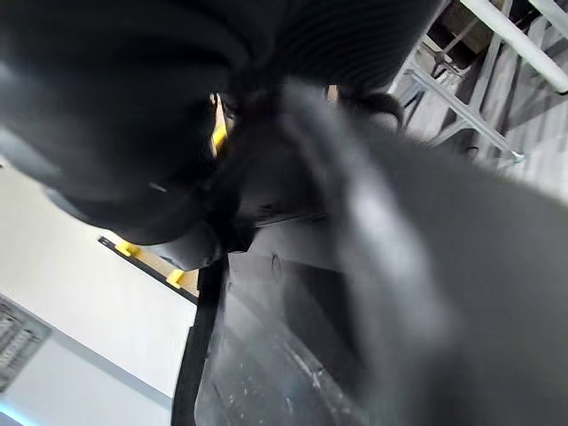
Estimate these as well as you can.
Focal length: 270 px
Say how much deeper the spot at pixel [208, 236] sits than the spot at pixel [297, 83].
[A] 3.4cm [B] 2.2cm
B
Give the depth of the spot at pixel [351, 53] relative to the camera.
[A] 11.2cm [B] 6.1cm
B
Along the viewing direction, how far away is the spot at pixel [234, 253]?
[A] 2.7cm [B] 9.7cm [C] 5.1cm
B
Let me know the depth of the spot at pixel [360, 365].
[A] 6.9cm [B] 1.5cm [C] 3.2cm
A
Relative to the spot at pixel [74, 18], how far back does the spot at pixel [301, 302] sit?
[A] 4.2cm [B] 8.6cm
A
